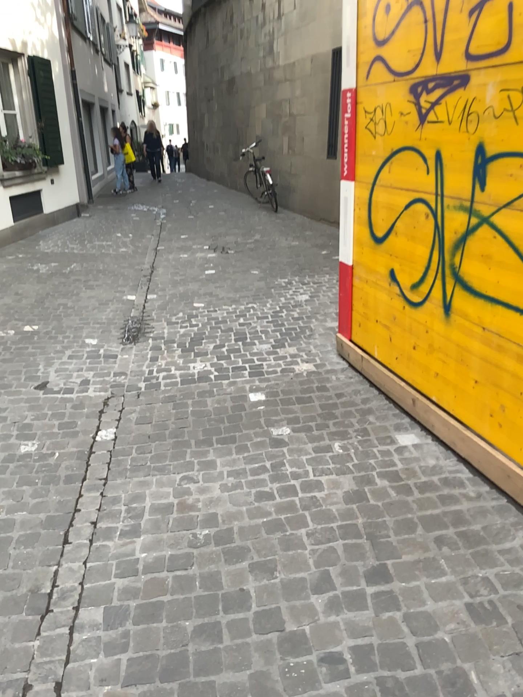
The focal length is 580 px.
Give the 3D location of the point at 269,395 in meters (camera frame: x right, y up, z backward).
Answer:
(0.05, -0.32, -3.41)

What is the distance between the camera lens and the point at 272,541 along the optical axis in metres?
2.22

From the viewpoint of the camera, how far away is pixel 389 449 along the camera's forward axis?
2768 millimetres

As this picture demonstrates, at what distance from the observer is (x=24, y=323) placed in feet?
15.3

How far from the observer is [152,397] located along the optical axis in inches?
136

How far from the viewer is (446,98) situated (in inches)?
95.7

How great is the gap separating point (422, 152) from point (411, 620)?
6.41ft

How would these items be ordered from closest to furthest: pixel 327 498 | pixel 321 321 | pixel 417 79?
pixel 327 498 < pixel 417 79 < pixel 321 321

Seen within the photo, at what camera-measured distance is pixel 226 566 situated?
2.11m

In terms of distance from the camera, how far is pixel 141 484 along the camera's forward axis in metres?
2.63

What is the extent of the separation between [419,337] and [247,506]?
1.23 meters

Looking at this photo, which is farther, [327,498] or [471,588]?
[327,498]

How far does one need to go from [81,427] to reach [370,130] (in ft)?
7.35

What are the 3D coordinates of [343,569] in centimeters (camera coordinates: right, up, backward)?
(30, -81, -206)

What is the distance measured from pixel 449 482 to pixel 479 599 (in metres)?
0.65

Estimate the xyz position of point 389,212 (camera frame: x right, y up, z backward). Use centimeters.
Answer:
(68, 68, -305)

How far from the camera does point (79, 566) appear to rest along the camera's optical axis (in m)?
2.15

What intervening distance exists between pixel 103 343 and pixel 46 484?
1.81 metres

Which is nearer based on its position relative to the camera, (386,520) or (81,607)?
(81,607)

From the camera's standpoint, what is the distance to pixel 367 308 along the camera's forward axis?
3477 millimetres

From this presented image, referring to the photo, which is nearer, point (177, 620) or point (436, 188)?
point (177, 620)

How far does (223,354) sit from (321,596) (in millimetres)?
2271

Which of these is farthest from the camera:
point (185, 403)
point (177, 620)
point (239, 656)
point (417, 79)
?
point (185, 403)
